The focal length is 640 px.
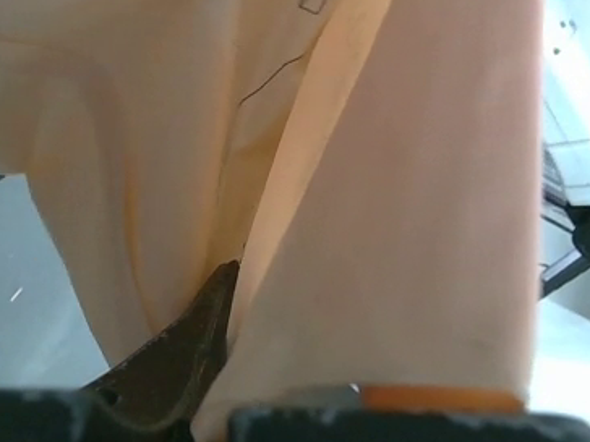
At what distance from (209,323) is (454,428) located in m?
0.07

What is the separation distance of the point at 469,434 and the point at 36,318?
1.265ft

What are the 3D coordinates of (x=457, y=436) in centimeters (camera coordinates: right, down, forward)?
(0.8, 1.1, 3.3)

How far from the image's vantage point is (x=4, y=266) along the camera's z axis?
310mm

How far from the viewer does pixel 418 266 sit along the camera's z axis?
0.08 m

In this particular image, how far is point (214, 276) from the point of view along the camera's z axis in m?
0.13

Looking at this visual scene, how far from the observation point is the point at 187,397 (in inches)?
2.86

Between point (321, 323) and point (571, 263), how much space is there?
68.6 centimetres

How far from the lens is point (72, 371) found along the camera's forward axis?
49.0cm

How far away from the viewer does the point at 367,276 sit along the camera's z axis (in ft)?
0.26

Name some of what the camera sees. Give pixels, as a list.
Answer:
- bag (401, 128)

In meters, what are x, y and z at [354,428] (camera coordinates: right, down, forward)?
(0.003, 0.011, 0.033)

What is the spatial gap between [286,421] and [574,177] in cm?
55.3

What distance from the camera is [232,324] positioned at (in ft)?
0.33

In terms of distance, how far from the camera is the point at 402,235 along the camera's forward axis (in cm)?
8.1
